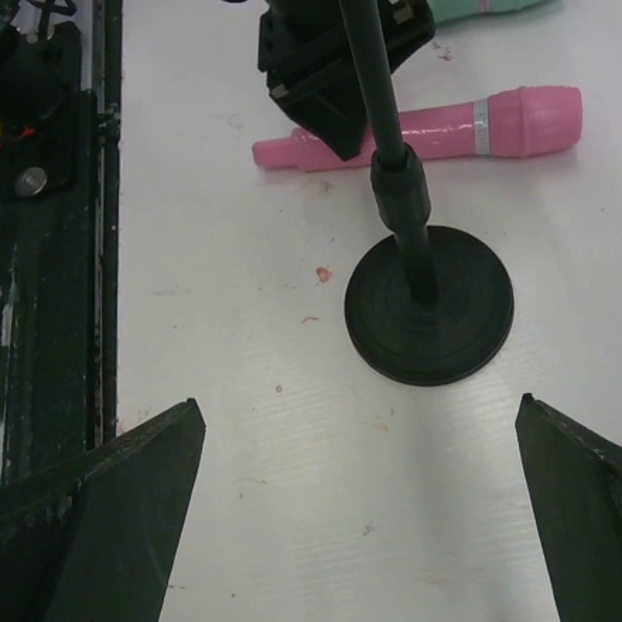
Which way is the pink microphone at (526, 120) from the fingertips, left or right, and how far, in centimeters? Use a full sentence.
The lateral shift required before the jaws line up with the pink microphone at (526, 120) is 10.7 centimeters to the right.
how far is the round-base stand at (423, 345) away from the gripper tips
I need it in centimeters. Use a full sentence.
From the end effector fingertips to the round-base stand at (423, 345) it is 20.3 centimeters.
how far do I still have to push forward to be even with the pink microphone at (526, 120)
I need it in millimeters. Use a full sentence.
The fingertips would draw even with the pink microphone at (526, 120) after a forward move of 276 millimeters.
